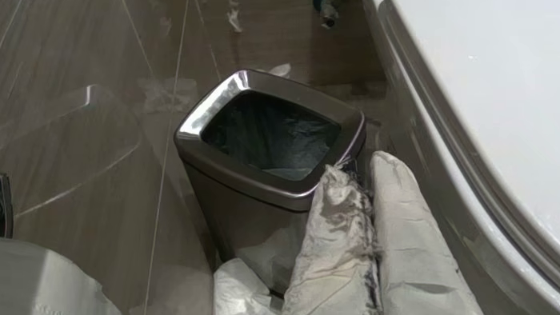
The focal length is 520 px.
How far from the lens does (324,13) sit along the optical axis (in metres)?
1.03

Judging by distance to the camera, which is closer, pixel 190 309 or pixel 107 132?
pixel 107 132

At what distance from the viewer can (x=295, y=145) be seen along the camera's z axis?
2.636 feet

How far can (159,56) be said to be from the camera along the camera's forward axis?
76.9 centimetres

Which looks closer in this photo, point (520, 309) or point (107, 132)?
point (520, 309)

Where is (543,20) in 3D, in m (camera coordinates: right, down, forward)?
(0.266, -0.138, 0.526)

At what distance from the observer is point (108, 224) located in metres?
0.52

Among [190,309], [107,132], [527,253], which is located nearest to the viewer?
[527,253]

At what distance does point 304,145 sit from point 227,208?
15.1 cm

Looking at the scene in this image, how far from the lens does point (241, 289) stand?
85.6 cm

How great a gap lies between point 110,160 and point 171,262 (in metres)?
0.20

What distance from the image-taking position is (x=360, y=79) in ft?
3.94

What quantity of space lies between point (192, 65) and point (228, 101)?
22.4cm

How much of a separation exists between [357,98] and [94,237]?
2.674ft

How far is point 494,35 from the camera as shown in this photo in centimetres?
52.4

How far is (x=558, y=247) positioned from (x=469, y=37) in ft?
0.79

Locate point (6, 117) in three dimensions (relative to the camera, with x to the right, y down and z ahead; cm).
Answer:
(-19.0, -2.7, 38.3)

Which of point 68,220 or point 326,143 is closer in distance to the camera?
point 68,220

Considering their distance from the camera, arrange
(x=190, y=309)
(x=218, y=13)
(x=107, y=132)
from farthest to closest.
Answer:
(x=218, y=13), (x=190, y=309), (x=107, y=132)

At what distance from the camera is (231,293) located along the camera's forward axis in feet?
2.81

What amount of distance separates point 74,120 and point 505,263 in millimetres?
389

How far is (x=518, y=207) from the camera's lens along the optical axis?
40.4cm

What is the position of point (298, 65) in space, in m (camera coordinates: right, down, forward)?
(0.042, -0.201, 1.181)
